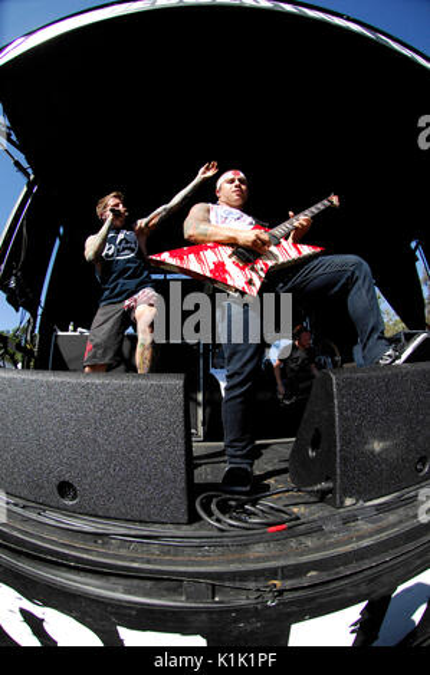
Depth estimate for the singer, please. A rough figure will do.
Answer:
8 ft
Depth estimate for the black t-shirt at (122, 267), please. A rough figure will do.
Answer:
8 ft
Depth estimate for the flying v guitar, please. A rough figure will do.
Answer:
6 ft
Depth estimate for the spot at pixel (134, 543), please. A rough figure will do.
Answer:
4 ft
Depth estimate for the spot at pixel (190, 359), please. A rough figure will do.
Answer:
11 ft
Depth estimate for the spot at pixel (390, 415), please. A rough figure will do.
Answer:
4 ft
